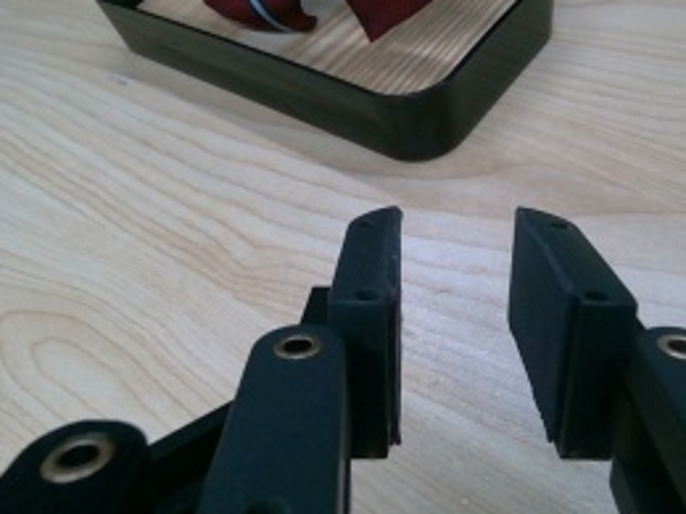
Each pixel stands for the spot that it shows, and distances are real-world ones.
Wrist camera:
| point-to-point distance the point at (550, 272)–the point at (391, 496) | 8.0 cm |
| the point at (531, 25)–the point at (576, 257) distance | 14.3 cm |
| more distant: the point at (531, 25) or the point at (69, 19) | the point at (69, 19) |
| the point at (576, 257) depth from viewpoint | 8.4 cm |
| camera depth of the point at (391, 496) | 13.8 cm |
